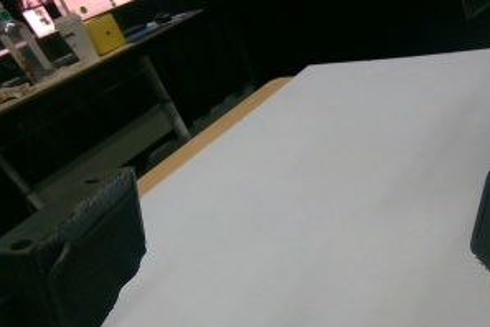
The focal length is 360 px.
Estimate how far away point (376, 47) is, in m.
1.09
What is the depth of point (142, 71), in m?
1.82
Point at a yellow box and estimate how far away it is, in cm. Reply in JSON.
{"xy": [103, 28], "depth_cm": 121.7}
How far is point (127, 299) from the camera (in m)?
0.32
